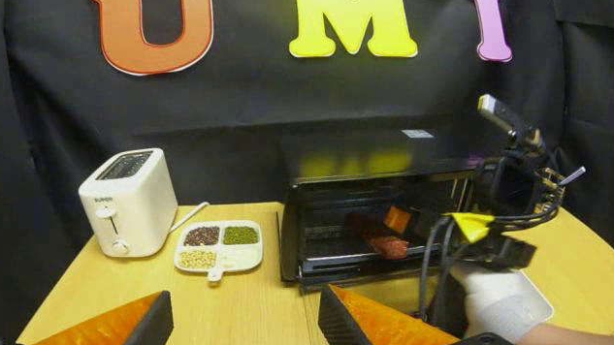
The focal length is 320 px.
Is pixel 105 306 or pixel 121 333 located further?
pixel 105 306

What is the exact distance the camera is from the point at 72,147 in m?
0.567

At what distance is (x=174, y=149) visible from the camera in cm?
62.9

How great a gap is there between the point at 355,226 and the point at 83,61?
66.2 centimetres

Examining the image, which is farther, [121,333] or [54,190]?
[54,190]

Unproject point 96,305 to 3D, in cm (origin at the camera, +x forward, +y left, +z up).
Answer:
(33.0, 29.0, -22.5)

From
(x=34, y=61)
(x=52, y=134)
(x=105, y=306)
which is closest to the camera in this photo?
(x=105, y=306)

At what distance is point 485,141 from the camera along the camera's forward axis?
2.757ft

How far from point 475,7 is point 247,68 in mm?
704

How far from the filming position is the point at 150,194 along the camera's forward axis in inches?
17.60

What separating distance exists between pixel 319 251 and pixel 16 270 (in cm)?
66.1

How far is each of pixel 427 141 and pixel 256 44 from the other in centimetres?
42.0

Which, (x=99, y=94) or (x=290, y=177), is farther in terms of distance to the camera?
(x=99, y=94)

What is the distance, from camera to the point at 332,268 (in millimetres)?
426

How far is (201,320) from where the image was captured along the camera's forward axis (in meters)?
0.349

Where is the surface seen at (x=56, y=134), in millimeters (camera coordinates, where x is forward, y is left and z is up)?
(535, 567, 100)

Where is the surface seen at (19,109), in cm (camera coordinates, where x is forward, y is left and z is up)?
(45.3, 62.8, 16.2)

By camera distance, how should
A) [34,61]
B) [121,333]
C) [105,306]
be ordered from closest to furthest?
[121,333]
[105,306]
[34,61]

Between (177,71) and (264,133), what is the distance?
24.7cm

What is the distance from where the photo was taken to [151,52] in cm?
55.0

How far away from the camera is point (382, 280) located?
1.446 ft

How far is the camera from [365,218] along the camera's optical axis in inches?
19.87

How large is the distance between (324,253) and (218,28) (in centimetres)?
54.9
